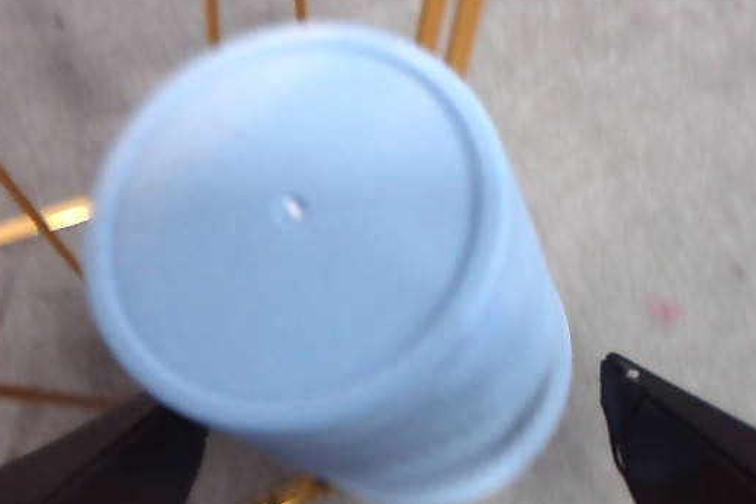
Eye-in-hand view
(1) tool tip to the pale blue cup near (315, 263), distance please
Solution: 6.0 cm
